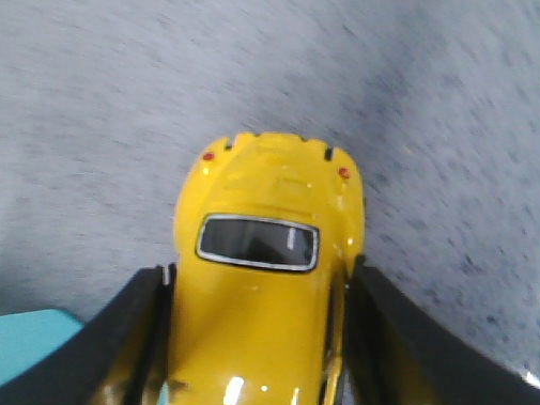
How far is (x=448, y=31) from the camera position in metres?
0.234

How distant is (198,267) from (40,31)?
26.9cm

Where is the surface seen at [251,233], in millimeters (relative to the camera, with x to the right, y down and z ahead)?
(-4, 7, 111)

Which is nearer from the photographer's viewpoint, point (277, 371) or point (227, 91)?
point (277, 371)

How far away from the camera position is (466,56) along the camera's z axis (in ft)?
0.759

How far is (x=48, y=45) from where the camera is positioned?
0.316 metres

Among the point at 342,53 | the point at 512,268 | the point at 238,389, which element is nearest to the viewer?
the point at 238,389

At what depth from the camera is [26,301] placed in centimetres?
32.4

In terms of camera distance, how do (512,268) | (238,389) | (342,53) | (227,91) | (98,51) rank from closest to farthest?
(238,389), (512,268), (342,53), (227,91), (98,51)

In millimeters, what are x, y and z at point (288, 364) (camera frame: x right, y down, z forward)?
(4, 32, 107)

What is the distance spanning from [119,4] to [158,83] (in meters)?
0.054

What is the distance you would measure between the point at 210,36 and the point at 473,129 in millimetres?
141

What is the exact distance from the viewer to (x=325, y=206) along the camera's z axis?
119mm

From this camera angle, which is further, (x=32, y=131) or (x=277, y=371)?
(x=32, y=131)

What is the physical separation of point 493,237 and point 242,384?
161 mm

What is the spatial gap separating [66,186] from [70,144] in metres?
0.025

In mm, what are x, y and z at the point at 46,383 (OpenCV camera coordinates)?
(-31, 25, 74)

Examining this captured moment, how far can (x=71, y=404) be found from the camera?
68mm

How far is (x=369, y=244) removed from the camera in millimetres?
248

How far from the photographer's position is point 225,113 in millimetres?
275

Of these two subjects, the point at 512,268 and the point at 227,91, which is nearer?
the point at 512,268

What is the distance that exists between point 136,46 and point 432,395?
10.46 inches

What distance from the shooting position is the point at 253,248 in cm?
11.1
